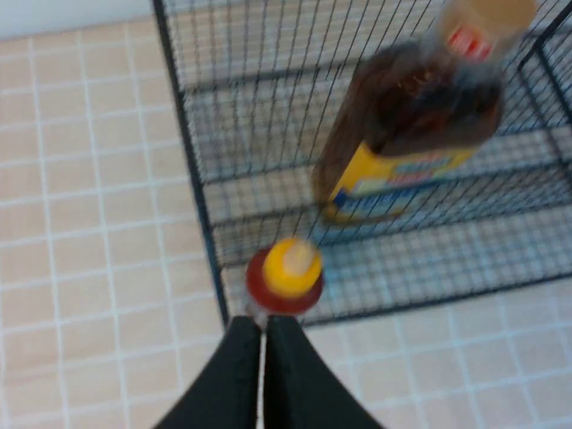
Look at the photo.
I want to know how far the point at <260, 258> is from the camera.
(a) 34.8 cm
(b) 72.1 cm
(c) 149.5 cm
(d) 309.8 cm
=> a
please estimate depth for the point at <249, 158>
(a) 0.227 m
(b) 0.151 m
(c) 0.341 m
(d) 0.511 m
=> d
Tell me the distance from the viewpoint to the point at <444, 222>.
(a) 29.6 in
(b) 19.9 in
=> b
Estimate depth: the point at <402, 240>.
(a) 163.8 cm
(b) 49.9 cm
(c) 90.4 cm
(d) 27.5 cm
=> b
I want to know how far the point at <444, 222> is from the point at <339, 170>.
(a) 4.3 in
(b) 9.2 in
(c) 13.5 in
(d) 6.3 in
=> d
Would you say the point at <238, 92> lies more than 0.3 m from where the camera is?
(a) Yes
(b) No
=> a
